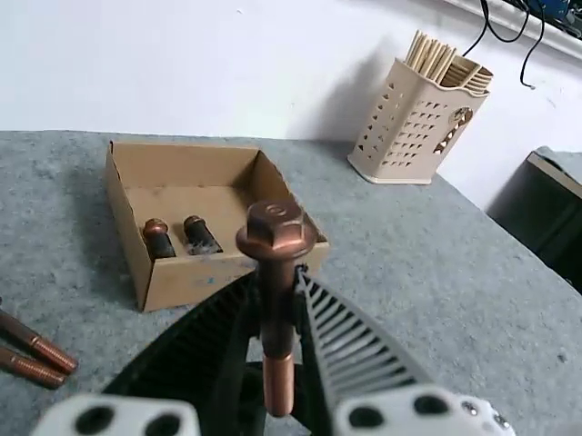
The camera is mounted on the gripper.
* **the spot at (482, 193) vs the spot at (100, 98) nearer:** spot at (100, 98)
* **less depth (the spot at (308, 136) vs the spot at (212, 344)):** spot at (212, 344)
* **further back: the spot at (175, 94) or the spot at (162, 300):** spot at (175, 94)
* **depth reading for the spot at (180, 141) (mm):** 520
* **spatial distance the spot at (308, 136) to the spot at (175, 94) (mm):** 233
